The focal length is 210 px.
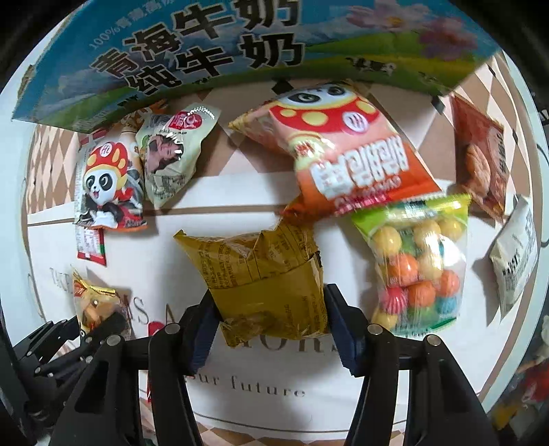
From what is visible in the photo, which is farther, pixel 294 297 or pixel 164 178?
pixel 164 178

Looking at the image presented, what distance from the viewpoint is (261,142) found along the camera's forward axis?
11.7cm

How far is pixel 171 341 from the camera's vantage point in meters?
0.064

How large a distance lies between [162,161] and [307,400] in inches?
8.88

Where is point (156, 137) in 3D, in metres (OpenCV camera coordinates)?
(-0.077, -0.062, 0.113)

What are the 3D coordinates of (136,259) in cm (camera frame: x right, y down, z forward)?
(-12.2, 2.5, 15.9)

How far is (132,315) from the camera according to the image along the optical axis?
0.168 metres

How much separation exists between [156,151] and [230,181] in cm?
5.5

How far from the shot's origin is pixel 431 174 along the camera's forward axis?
0.121 m

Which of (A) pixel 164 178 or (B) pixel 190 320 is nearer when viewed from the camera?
(B) pixel 190 320

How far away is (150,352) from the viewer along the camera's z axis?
0.185 ft

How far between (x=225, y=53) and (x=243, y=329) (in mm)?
156

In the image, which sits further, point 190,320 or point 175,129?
point 175,129

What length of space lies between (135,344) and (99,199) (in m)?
0.117

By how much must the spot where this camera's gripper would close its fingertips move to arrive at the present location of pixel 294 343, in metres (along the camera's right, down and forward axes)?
(0.015, 0.048, 0.014)

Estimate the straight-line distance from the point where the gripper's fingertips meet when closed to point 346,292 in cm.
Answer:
4.9

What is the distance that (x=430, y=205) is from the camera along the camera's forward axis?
10.3 centimetres

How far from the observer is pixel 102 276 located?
0.169 meters

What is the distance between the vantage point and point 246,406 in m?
0.157

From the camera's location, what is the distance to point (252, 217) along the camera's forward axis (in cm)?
14.0

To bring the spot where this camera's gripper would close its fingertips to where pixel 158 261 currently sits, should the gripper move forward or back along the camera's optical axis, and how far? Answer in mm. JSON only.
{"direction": "forward", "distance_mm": 26}

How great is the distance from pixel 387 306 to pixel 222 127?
0.165 m

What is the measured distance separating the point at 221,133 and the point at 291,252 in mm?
105

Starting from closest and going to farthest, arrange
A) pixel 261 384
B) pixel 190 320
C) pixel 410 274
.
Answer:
pixel 190 320 → pixel 410 274 → pixel 261 384

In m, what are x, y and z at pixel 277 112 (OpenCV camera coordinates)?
(0.002, -0.057, 0.091)

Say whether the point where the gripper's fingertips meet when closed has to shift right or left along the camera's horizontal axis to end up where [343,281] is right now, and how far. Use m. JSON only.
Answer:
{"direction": "right", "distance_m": 0.045}

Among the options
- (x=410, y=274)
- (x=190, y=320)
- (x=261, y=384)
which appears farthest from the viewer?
(x=261, y=384)
